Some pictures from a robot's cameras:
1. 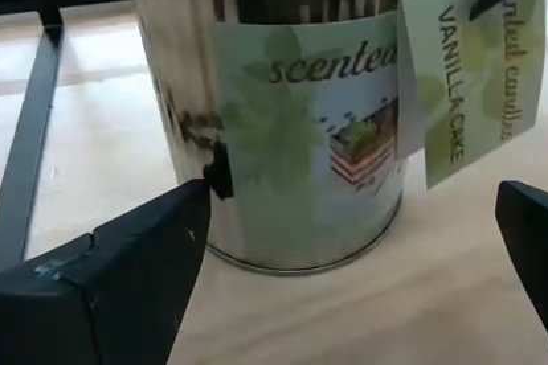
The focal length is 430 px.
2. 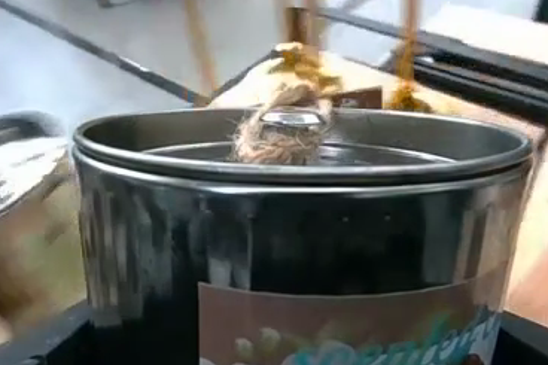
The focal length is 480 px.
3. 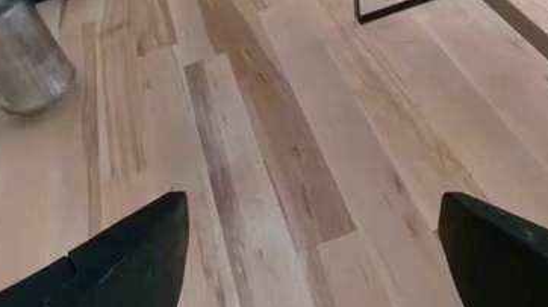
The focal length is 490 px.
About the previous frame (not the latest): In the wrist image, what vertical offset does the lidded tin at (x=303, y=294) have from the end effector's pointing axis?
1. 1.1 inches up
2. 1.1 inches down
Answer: 1
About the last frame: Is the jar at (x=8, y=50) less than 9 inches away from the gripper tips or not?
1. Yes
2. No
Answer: 2
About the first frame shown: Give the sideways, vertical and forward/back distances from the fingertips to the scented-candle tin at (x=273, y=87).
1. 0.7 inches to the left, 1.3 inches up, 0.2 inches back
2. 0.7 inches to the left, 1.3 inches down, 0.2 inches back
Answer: 1
